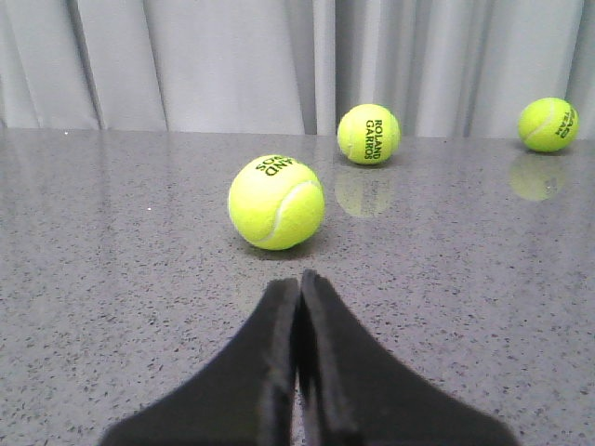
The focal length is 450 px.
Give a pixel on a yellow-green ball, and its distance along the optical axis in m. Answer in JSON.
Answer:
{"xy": [276, 201], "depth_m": 0.299}

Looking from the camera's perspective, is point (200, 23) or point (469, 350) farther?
point (200, 23)

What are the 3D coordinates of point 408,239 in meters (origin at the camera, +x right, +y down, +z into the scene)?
(0.085, 0.029, 0.353)

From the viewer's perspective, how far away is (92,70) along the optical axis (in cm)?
64.2

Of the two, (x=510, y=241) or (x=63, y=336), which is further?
(x=510, y=241)

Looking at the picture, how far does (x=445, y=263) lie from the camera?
1.044 ft

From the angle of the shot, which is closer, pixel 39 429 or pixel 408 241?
pixel 39 429

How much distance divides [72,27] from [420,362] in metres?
0.63

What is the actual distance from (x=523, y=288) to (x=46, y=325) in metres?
0.28

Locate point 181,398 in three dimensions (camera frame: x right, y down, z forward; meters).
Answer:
(-0.017, 0.028, 0.066)

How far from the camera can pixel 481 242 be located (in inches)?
13.69

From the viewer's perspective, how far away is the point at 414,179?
481 mm

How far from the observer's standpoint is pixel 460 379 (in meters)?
0.22

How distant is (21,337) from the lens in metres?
0.25

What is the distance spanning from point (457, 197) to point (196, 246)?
24.8 centimetres

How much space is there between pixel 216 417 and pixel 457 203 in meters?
0.39

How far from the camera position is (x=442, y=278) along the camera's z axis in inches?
11.82

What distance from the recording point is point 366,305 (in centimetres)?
27.2
